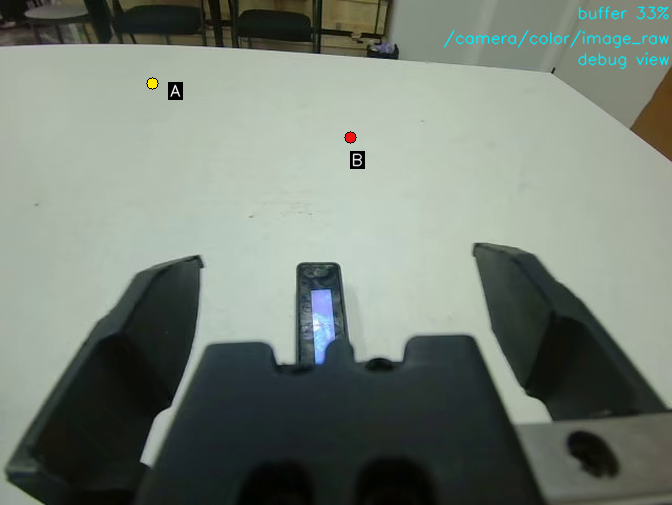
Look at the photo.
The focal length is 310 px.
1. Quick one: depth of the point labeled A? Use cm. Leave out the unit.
37.3
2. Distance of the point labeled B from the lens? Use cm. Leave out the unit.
32.9
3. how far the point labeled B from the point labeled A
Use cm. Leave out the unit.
25.6
